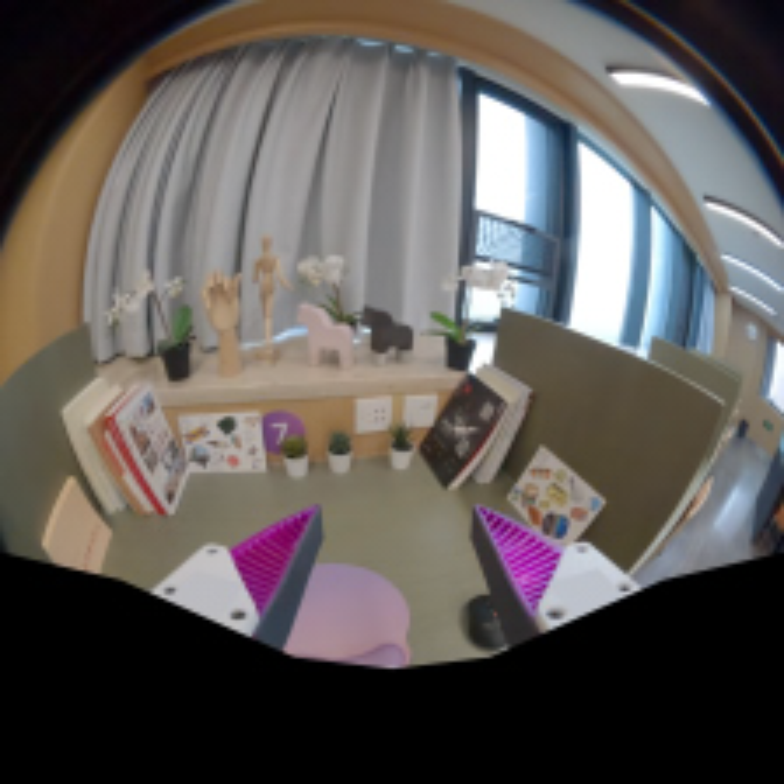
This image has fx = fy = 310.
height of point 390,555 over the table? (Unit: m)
It's 0.000 m up.
